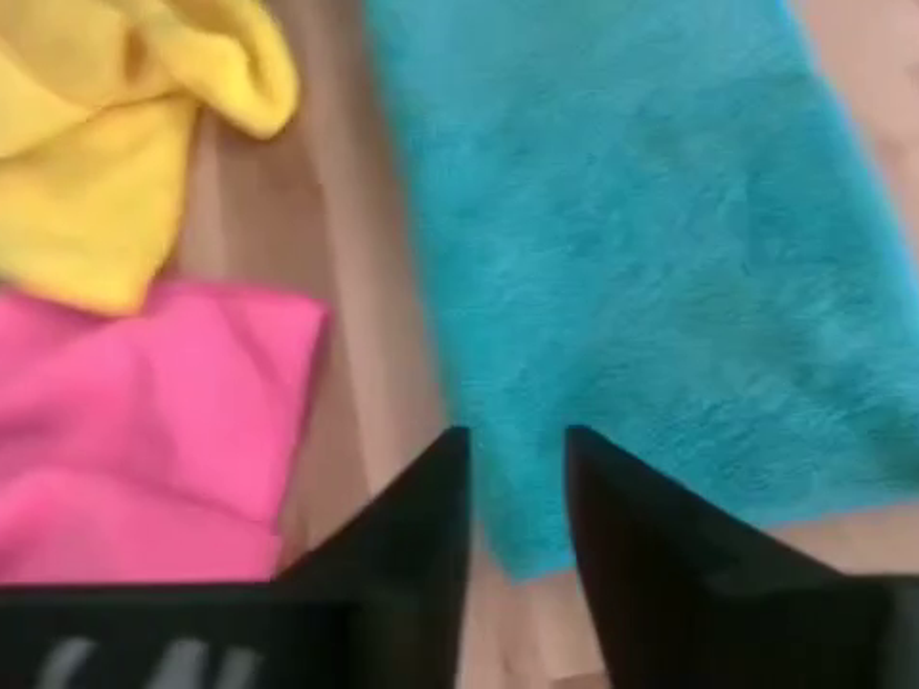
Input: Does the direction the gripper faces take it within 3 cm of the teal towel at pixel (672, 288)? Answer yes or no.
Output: No.
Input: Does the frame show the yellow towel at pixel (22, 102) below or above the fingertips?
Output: Above.
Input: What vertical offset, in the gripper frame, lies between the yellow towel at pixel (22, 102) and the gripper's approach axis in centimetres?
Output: 6.1 up
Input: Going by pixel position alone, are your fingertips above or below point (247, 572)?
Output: Above.
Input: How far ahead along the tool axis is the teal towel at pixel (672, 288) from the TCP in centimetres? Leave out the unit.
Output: 9.8
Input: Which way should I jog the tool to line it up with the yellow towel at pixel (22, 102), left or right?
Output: left
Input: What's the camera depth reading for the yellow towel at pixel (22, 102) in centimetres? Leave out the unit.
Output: 24.2
